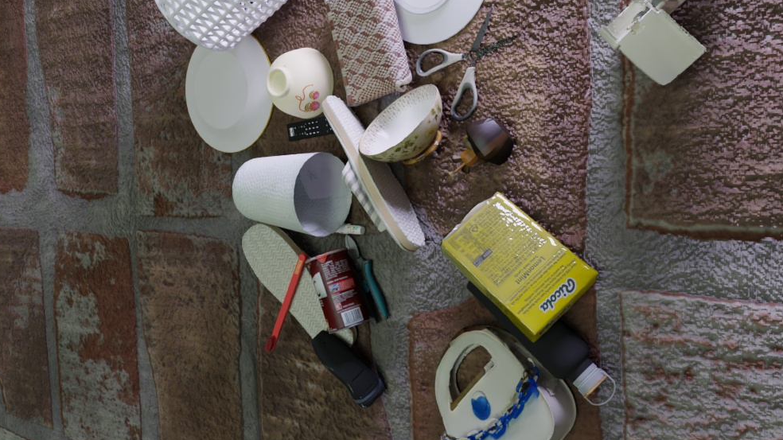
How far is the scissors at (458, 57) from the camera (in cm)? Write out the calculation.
Edge pixels: (415, 70), (493, 10)
Actual size across the line of sight ≈ 14.0 cm
Apparent size = sqrt((493 - 415)^2 + (70 - 10)^2) = 98 px
Focal length ≈ 730 px
Distance = focal length * actual size / apparent size = 730 * 14.0 / 98 = 104.3 cm
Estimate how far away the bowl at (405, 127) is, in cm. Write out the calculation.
Edge pixels: (361, 154), (438, 89)
Actual size across the line of sight ≈ 14.6 cm
Apparent size = sqrt((438 - 361)^2 + (154 - 89)^2) = 101 px
Distance = focal length * actual size / apparent size = 730 * 14.6 / 101 = 105.5 cm
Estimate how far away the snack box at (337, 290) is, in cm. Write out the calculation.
Edge pixels: (324, 253), (351, 327)
Actual size across the line of sight ≈ 12.5 cm
Apparent size = sqrt((351 - 324)^2 + (327 - 253)^2) = 79 px
Distance = focal length * actual size / apparent size = 730 * 12.5 / 79 = 115.5 cm
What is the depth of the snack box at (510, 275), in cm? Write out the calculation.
Edge pixels: (469, 212), (567, 309)
Actual size across the line of sight ≈ 18.4 cm
Apparent size = sqrt((567 - 469)^2 + (309 - 212)^2) = 138 px
Distance = focal length * actual size / apparent size = 730 * 18.4 / 138 = 97.3 cm
